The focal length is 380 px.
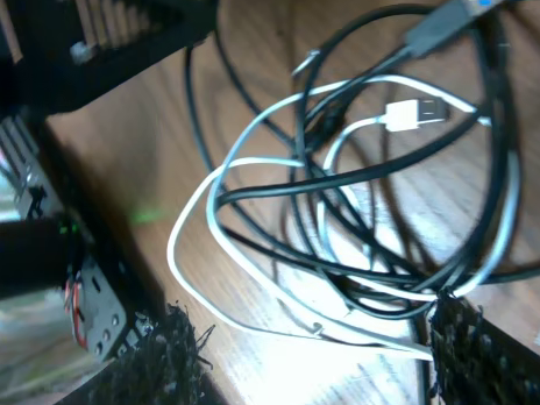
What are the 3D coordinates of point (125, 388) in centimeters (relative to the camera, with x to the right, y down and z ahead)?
(-2.4, 3.1, 6.6)

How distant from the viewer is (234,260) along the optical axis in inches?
10.14

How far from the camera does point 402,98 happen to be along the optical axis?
0.181 metres

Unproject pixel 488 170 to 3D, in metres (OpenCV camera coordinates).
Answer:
(0.096, -0.014, 0.158)

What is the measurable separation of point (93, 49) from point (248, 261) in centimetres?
14.0

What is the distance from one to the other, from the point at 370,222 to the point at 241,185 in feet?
0.303

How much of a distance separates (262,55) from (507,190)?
157mm

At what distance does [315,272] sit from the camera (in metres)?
0.214

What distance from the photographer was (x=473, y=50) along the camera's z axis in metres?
0.159

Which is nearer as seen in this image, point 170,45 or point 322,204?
point 170,45

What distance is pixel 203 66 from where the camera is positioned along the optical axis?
264 millimetres

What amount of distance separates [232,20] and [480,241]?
198 mm

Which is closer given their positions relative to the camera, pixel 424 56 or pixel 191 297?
pixel 424 56

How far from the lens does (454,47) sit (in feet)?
0.537

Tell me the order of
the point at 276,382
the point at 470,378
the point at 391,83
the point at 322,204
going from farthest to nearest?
1. the point at 276,382
2. the point at 322,204
3. the point at 391,83
4. the point at 470,378

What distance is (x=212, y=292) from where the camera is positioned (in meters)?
0.274

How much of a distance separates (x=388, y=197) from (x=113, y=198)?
0.251 m

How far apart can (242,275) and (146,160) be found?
12.9cm

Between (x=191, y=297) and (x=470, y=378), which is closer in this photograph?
(x=470, y=378)

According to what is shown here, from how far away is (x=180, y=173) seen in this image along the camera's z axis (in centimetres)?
28.6

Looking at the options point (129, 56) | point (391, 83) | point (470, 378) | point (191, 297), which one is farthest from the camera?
point (191, 297)

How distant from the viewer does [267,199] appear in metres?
0.237

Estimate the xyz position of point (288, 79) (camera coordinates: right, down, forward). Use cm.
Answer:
(1.1, -7.2, 22.1)
